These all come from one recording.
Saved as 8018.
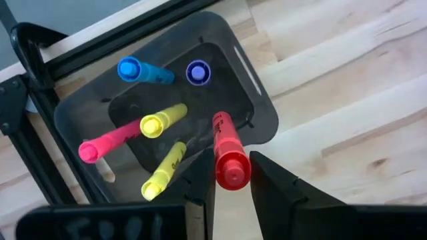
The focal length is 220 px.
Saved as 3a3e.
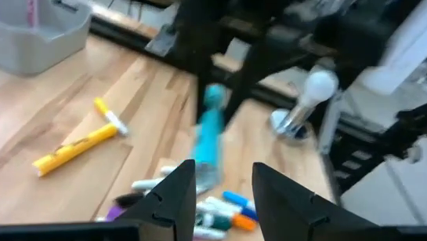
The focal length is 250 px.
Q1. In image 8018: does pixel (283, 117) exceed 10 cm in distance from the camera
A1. yes

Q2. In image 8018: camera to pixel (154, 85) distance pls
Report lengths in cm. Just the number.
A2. 28.5

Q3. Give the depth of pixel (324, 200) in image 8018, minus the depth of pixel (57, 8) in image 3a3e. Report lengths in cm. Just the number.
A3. -45.6

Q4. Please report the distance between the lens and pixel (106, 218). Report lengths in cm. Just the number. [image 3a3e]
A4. 27.1

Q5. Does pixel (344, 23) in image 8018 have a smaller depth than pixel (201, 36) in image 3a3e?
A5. no

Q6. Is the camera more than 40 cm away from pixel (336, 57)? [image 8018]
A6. no

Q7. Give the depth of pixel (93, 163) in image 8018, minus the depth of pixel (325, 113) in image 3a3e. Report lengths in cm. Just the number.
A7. -29.5

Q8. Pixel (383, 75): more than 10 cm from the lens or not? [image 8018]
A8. yes

